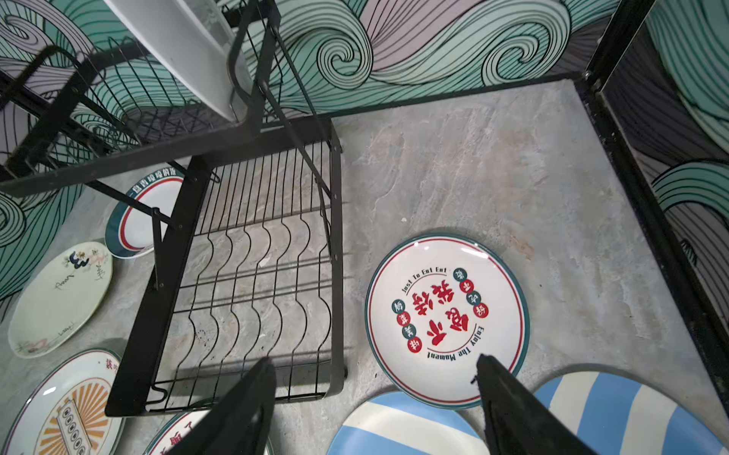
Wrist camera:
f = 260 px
### Seen from my wrist camera, is the striped plate at [624, 418] above or below my line, and how far? Give it in cm.
down: 19.8 cm

### How far apart sideways are the gripper tips and the striped plate at [624, 418], and in what direction? Give it in cm.
right: 26.0 cm

### How far ahead, along the approach direction, is the striped plate at [624, 418] from the gripper fingers? Give it in cm.
9.3 cm

